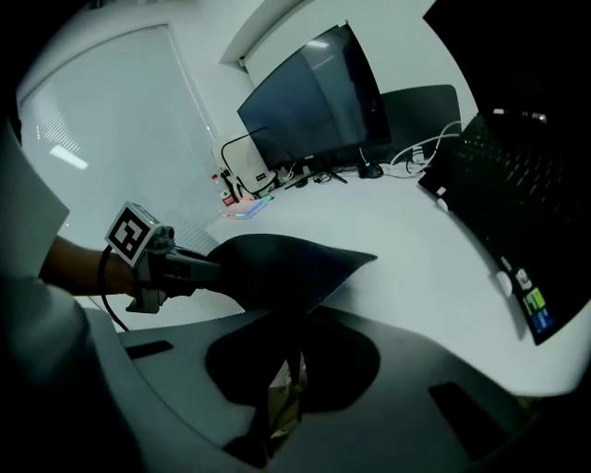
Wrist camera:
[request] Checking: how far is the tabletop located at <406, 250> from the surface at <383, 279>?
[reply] around 0.060 meters
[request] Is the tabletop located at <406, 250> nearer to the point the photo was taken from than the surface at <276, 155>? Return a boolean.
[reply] true
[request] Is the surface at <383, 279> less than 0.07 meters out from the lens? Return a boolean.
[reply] false
